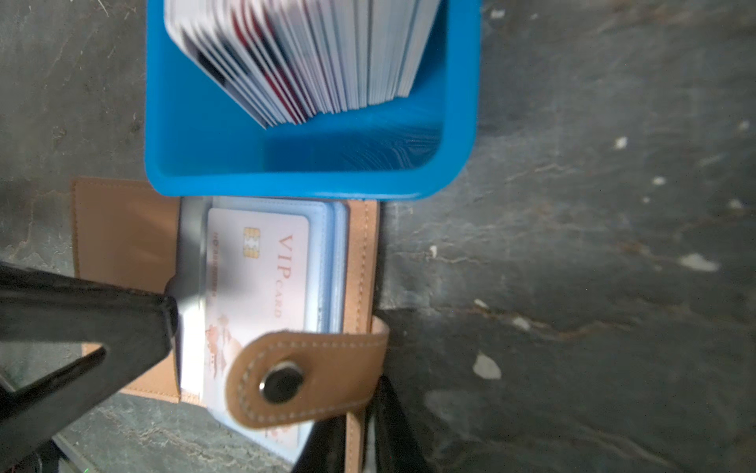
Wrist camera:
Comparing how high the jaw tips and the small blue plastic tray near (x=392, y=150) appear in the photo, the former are lower.
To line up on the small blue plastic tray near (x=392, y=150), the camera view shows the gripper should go up.
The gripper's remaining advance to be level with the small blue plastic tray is 3.3 centimeters.
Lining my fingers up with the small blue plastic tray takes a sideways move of 0.9 centimeters to the right.
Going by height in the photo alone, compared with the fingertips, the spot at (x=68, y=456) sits lower.
